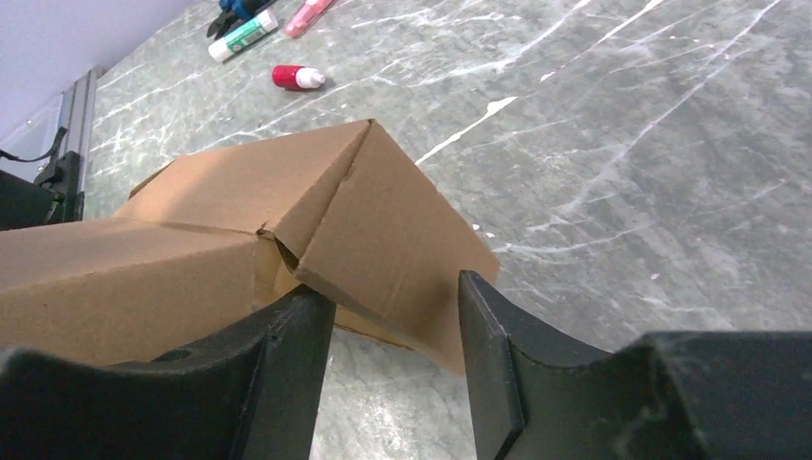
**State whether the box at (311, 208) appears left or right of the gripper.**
Left

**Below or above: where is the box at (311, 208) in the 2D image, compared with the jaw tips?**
Above

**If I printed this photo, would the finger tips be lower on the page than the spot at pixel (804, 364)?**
No

